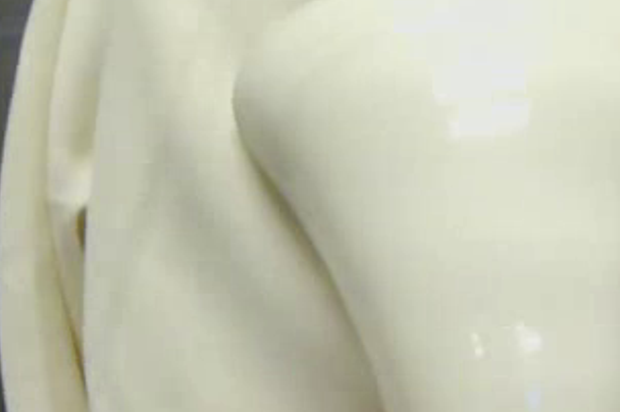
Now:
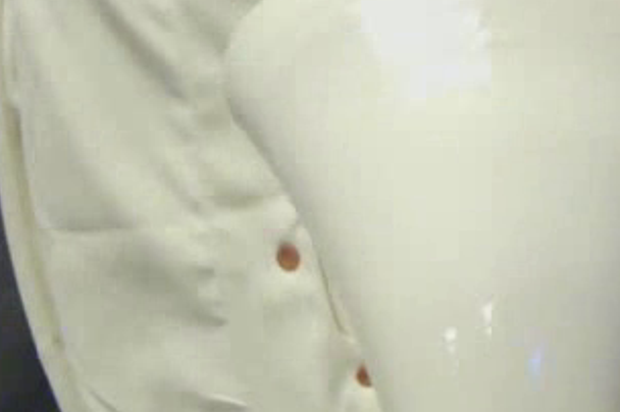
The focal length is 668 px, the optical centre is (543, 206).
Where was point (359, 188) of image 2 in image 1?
moved
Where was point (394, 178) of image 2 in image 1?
moved
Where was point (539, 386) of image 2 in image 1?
moved
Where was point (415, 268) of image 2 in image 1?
moved
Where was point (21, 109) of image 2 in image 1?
[99, 226]
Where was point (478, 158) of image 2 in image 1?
moved
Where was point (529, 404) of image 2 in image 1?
moved
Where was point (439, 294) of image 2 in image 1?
moved
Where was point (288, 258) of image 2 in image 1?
out of view
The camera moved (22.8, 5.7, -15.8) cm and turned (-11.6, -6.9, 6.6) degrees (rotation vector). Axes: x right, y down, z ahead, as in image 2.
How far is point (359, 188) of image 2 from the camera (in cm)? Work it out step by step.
Match in image 1: it moved, so can't triangulate
Depth ≈ 10.1 cm
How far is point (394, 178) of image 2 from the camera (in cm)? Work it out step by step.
Match in image 1: it moved, so can't triangulate
Depth ≈ 9.9 cm
